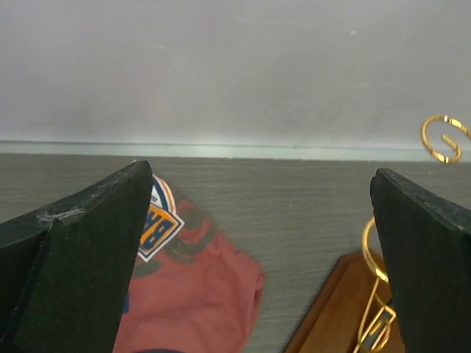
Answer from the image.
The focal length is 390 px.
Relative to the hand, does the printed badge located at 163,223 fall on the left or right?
For the printed badge located at 163,223, it's left.
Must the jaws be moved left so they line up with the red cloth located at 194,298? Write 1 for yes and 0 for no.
1
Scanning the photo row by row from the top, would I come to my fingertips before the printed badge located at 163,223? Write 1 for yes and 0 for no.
1.
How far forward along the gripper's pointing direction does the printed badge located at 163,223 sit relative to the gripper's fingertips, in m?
About 0.124 m.
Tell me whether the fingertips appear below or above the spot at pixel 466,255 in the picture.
In the picture, the fingertips are above the spot at pixel 466,255.
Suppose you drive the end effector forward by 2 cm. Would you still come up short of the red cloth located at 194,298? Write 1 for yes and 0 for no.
1
